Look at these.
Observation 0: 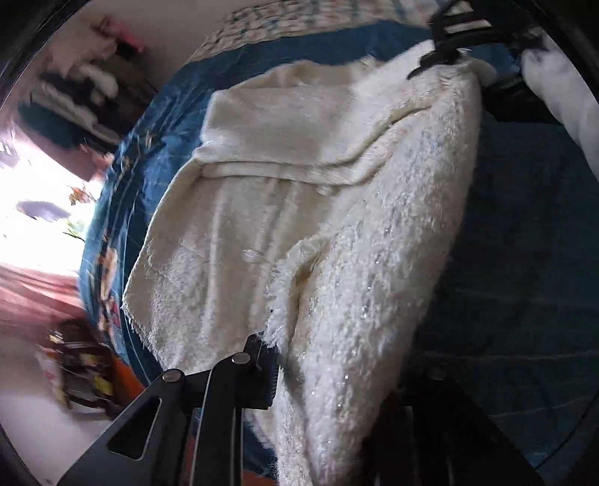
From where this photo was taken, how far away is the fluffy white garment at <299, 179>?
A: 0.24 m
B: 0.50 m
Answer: A
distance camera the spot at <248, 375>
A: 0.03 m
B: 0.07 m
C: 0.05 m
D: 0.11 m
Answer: B
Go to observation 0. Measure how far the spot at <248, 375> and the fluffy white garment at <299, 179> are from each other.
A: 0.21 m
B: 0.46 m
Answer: A
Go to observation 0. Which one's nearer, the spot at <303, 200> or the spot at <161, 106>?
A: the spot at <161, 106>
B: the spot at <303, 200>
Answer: B
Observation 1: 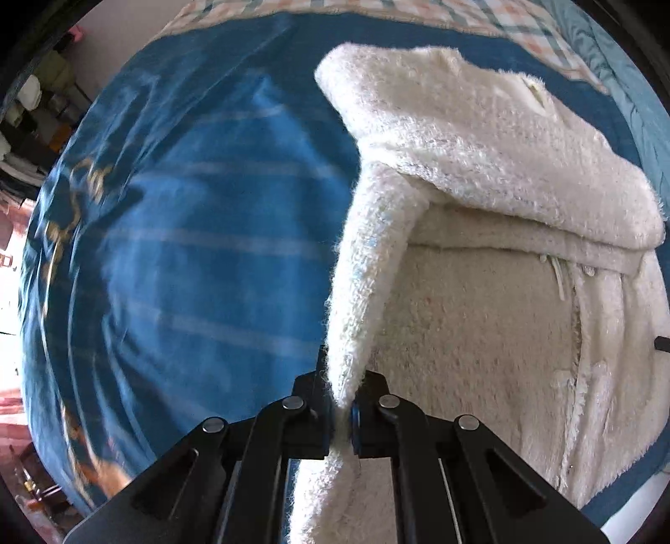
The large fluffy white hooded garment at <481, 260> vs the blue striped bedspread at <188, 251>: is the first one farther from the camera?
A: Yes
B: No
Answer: B
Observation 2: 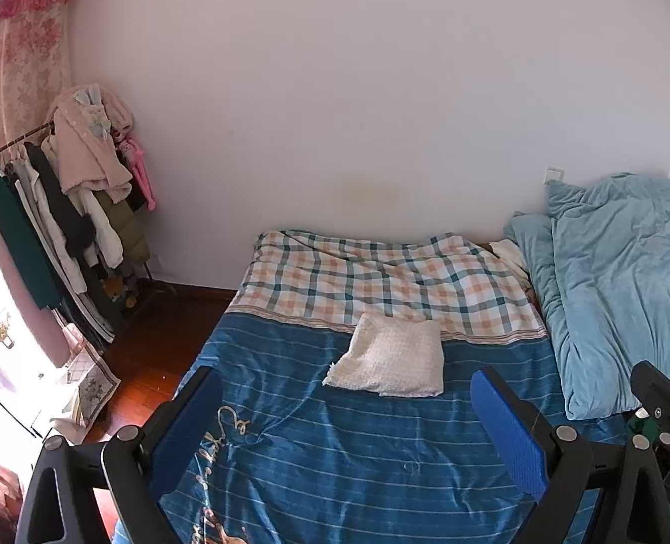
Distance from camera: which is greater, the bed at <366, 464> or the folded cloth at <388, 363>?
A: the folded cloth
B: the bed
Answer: A
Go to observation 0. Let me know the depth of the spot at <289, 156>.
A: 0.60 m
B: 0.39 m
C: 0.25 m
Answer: C
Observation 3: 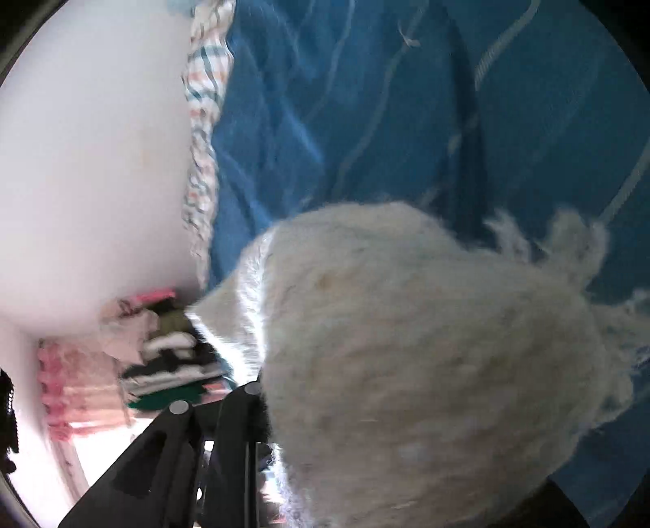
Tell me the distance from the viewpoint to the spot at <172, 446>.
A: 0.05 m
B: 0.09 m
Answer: A
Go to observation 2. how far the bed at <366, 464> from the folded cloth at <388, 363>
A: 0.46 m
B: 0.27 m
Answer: B
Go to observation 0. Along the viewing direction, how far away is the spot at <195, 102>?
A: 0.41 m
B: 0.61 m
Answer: A
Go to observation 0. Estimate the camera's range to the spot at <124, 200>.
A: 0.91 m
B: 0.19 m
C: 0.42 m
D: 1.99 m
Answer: C
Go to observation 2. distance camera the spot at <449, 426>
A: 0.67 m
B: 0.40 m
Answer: A
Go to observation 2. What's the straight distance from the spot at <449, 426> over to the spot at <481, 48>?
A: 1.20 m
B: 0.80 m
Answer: A
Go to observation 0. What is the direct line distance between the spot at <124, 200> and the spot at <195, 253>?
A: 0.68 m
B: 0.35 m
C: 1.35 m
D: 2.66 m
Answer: B
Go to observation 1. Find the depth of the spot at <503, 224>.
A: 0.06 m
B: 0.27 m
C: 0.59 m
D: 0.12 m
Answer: D
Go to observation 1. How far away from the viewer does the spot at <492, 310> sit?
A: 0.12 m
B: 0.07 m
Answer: A
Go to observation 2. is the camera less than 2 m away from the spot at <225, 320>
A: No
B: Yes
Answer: B
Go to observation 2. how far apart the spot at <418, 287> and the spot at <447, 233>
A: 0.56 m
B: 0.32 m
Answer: B
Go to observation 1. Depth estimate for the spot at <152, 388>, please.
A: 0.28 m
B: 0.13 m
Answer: B
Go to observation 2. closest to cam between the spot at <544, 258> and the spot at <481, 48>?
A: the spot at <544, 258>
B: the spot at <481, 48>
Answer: B
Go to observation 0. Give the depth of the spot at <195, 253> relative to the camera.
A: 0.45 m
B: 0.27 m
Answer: B
